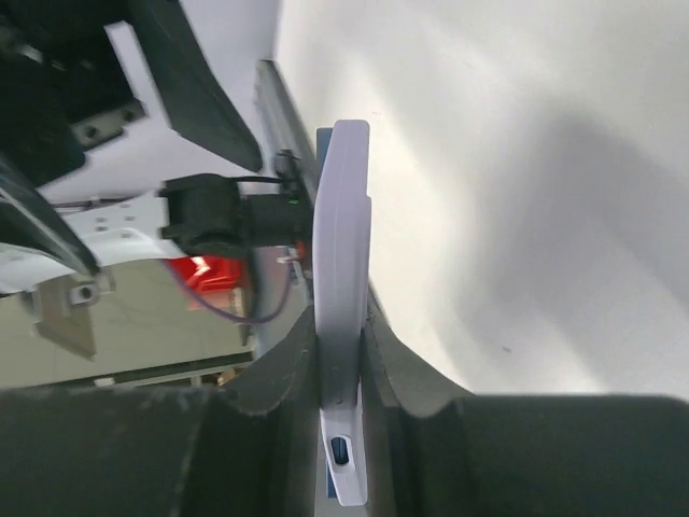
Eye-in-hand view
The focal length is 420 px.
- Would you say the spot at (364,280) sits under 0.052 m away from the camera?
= no
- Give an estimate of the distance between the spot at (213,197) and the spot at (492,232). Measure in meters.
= 0.310
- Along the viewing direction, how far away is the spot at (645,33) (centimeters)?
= 14.5
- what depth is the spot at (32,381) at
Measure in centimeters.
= 230.1
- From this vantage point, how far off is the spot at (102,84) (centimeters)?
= 19.9
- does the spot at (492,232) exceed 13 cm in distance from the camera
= yes
